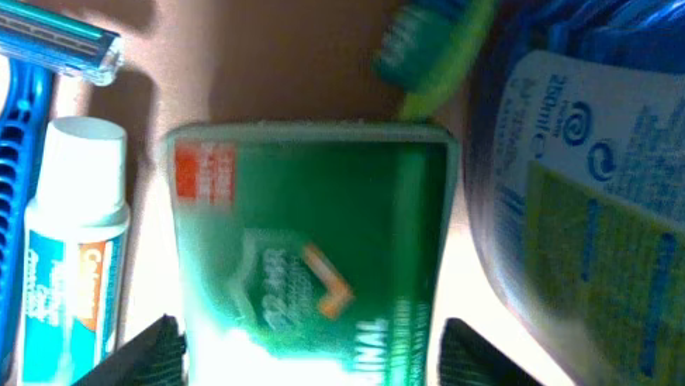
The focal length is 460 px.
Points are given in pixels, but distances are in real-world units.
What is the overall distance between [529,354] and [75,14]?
149 millimetres

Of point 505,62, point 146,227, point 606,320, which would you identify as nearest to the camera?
point 606,320

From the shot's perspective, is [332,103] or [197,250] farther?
[332,103]

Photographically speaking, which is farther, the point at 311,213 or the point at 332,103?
the point at 332,103

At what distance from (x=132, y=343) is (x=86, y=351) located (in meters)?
0.039

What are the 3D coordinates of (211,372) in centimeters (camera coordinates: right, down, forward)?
(-2.6, 3.6, 9.1)

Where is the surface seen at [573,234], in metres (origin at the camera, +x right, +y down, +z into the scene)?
(0.036, 0.007, 0.075)

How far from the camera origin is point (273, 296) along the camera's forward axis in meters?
0.086

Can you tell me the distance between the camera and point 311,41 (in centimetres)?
10.5

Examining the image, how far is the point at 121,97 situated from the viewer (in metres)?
0.105

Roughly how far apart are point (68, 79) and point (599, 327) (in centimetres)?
11.7

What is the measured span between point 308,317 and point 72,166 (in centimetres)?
5.8

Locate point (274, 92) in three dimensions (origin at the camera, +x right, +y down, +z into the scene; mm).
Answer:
(-16, -24, 108)

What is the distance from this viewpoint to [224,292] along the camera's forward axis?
0.085 meters

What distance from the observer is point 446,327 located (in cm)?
9.2

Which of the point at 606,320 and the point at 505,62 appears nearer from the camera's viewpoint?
the point at 606,320

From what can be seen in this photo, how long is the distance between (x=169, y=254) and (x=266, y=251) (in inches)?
1.93

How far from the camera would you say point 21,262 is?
4.22 inches

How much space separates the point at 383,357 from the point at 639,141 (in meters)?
0.057

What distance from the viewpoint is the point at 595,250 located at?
0.071 metres

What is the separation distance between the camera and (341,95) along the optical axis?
0.110 m

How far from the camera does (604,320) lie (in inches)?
2.78

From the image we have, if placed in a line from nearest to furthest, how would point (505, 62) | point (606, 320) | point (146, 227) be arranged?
point (606, 320) → point (505, 62) → point (146, 227)
